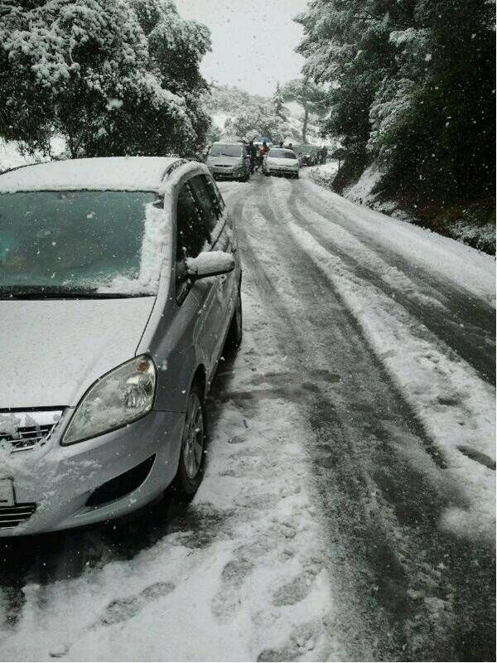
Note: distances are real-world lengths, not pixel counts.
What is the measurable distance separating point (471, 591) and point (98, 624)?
1694 millimetres

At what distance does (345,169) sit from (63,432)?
2083 centimetres

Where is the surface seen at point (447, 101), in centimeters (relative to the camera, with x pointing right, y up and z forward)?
(412, 476, 1054)

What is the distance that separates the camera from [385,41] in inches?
607

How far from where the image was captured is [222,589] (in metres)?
2.36

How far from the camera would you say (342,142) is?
20.1 meters

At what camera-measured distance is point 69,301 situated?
9.39ft

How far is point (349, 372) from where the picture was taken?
14.7 ft

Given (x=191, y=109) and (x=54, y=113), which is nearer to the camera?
(x=54, y=113)

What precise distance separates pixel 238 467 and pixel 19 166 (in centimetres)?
301

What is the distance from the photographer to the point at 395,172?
45.2ft

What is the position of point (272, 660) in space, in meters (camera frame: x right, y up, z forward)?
(0.10, -1.32, 2.05)

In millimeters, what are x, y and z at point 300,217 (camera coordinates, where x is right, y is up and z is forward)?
(1287, 2832, 12656)

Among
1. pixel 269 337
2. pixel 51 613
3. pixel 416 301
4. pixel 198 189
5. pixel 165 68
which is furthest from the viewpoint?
pixel 165 68

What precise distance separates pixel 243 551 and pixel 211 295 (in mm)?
1679

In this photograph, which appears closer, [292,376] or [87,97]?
[292,376]

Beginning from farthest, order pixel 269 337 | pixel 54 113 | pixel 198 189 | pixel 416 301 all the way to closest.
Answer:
pixel 54 113, pixel 416 301, pixel 269 337, pixel 198 189

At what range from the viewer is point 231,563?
251 cm

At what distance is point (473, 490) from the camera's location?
118 inches

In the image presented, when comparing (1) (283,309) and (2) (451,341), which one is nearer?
(2) (451,341)

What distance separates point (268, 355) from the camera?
488 centimetres

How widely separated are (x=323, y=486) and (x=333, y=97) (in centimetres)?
1947

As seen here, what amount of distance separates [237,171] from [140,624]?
22372 mm
